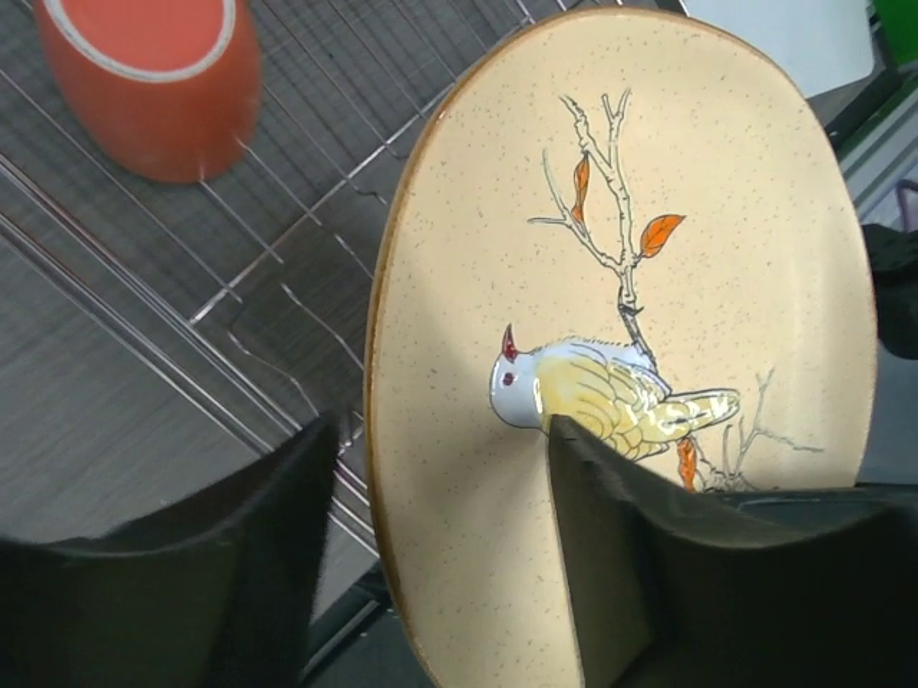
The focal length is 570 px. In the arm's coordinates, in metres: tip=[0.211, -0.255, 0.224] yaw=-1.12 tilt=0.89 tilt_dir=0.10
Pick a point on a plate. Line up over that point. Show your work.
Plate: at (646, 330)
Spot straight below the gripper: (447, 415)
Gap right in the picture ~ 0.064 m
Gap up in the picture ~ 0.021 m
Picture right, in the arm's axes = (cos(yaw), sin(yaw)) = (cos(-1.12), sin(-1.12)) = (0.436, -0.900)
Picture up, in the arm's axes = (-sin(yaw), cos(yaw)) = (0.900, 0.436)
Move = gap right * picture right + gap up * picture up = 0.064 * (0.436, -0.900) + 0.021 * (0.900, 0.436) = (0.047, -0.048) m
New position = tip + move = (0.211, -0.255) + (0.047, -0.048) = (0.258, -0.303) m
Length of the move = sqrt(0.047**2 + (-0.048)**2) = 0.067 m
Lined up already (within 0.02 m)? 0.067 >= 0.02, so no
